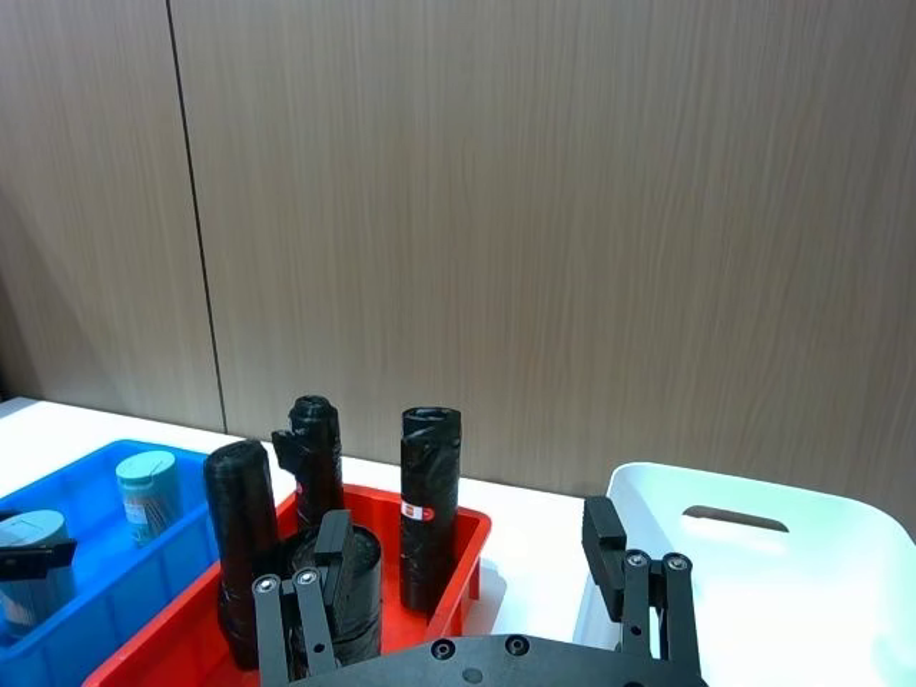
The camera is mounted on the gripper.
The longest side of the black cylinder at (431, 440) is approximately 16.1 centimetres.
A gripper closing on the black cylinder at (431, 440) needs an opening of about 4.2 centimetres.
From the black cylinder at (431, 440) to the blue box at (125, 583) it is 23.9 centimetres.
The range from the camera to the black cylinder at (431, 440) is 41.4 centimetres.
